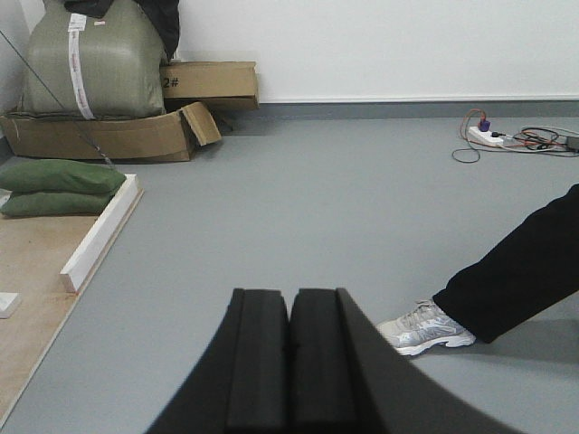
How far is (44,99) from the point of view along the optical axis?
2016mm

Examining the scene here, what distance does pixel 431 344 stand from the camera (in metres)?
1.204

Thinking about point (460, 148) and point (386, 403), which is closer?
point (386, 403)

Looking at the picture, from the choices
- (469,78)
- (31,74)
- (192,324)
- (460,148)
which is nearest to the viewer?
(192,324)

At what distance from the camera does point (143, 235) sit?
171.0 centimetres

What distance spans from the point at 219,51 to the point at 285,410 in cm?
256.6

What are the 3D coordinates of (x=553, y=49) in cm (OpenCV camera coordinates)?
(140.8, -81.4, 241.3)

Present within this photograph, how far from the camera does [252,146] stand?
2.373 meters

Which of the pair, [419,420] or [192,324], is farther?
[192,324]

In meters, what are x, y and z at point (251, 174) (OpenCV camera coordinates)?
(-0.177, -0.131, 2.117)

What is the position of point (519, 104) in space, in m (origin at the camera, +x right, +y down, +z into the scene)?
(1.316, -0.556, 2.582)

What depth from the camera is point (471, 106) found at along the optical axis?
259.3 centimetres

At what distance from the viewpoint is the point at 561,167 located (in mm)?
2099

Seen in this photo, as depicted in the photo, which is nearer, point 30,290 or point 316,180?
point 30,290

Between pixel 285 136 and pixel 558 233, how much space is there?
5.335 feet

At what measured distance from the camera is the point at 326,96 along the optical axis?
8.535 feet

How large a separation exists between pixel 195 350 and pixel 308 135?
150.5 cm

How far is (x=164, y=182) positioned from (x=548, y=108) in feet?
7.108

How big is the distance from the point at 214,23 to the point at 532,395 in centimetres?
215.5

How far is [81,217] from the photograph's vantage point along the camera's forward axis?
1790 mm

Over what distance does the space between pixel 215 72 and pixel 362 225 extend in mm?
1150

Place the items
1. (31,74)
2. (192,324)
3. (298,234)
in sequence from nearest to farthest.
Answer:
1. (192,324)
2. (298,234)
3. (31,74)

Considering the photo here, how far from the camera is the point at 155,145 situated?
2.150 m
